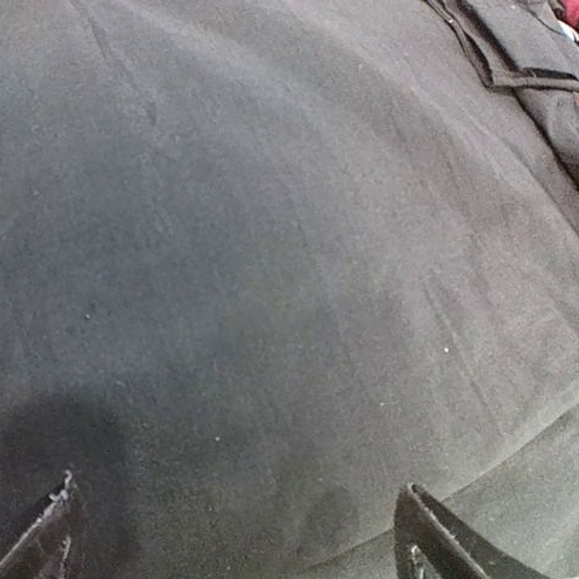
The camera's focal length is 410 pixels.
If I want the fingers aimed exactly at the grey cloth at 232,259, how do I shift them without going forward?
The in-plane displacement between the gripper axis and the grey cloth at 232,259 amounts to 3 mm left and 43 mm up.

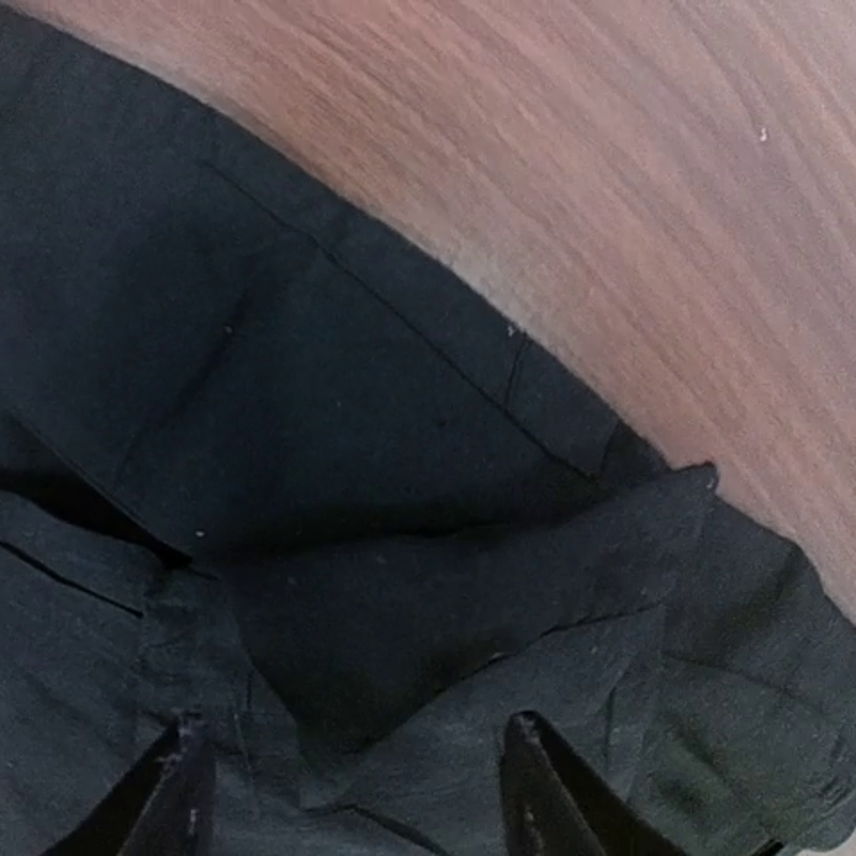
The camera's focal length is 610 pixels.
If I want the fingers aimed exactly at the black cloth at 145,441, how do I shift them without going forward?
The in-plane displacement between the gripper axis and the black cloth at 145,441 amounts to 49 mm left and 30 mm up.

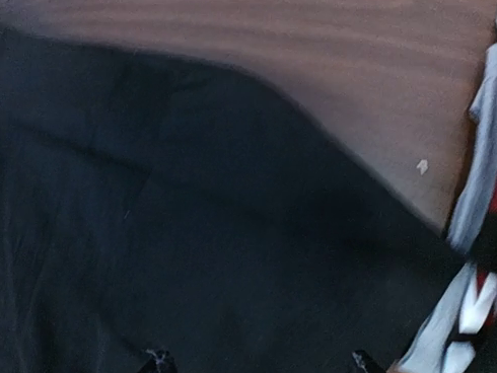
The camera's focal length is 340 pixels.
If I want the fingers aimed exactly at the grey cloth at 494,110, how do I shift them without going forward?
The in-plane displacement between the gripper axis and the grey cloth at 494,110 amounts to 124 mm right and 65 mm up.

